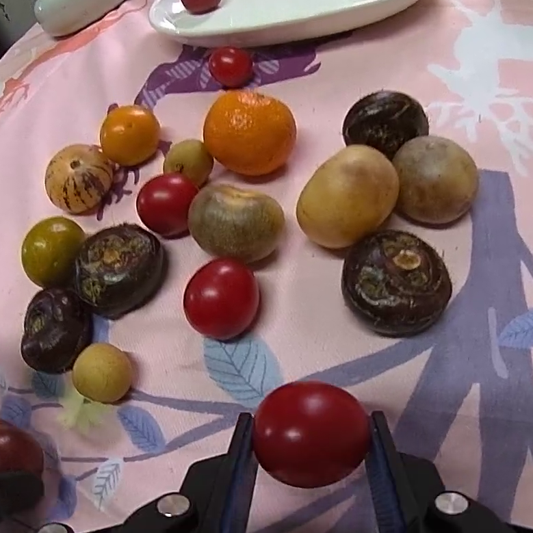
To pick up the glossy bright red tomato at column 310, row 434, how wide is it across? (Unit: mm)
31
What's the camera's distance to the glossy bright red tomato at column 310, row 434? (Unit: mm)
104
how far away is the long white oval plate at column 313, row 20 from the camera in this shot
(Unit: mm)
221
